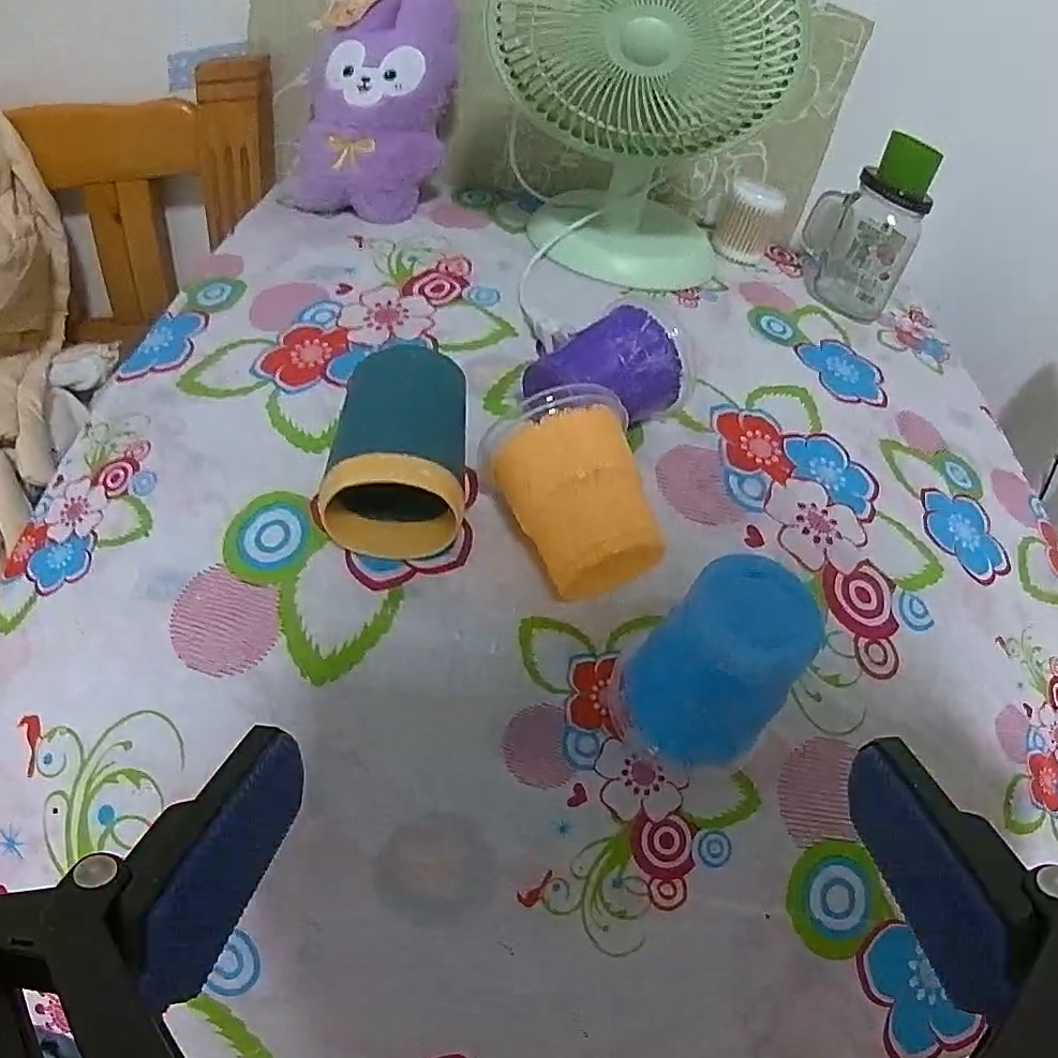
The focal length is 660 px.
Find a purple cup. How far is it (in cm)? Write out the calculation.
Pixel: (614, 359)
Endpoints: (573, 335), (633, 424)
Apparent size = √((633 − 573)² + (424 − 335)²) = 107 px
True size ≈ 6.1 cm
Depth = focal length × true size ÷ apparent size = 660 × 6.1 ÷ 107 = 37.6 cm
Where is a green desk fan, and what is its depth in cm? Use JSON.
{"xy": [645, 66], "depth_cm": 34.1}
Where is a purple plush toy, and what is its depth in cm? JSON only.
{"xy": [378, 108], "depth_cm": 45.4}
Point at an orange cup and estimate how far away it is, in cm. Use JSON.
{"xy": [583, 495], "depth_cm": 28.7}
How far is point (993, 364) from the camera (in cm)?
76.7
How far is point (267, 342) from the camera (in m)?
0.402
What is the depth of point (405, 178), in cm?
50.5
